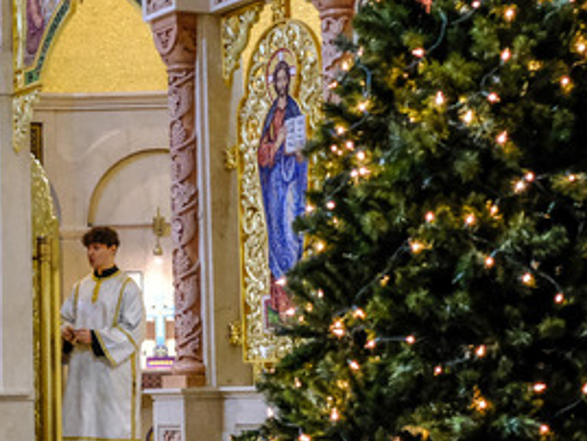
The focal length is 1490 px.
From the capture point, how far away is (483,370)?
369cm

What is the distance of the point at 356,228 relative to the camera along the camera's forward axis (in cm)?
387

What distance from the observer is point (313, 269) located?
3.90 metres

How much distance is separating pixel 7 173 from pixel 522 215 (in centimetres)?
615

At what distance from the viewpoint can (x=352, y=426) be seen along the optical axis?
12.4 feet

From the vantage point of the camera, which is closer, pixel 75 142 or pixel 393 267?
pixel 393 267

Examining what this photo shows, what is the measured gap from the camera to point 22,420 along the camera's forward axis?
9.28 metres

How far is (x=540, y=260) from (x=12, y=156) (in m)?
6.17

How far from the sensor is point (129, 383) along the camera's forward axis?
1086 centimetres

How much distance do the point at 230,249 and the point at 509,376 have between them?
395 cm

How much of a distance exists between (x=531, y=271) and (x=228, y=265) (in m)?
3.94

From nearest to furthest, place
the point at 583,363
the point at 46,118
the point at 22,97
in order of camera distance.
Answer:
the point at 583,363
the point at 22,97
the point at 46,118

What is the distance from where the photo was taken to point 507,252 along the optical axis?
366 centimetres

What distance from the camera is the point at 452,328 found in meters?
3.73

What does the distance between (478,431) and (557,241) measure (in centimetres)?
49

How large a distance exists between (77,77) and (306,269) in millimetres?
9681

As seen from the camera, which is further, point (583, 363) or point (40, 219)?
point (40, 219)

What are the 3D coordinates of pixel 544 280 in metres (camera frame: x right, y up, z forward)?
(0.60, -0.14, 3.69)

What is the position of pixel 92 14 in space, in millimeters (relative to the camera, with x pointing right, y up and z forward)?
(-1817, 1874, 13384)

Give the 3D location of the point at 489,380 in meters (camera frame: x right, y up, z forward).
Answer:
(0.47, -0.39, 3.68)

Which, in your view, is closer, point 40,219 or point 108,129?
point 40,219

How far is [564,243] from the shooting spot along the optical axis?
3.64 metres

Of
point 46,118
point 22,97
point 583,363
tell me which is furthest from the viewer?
point 46,118
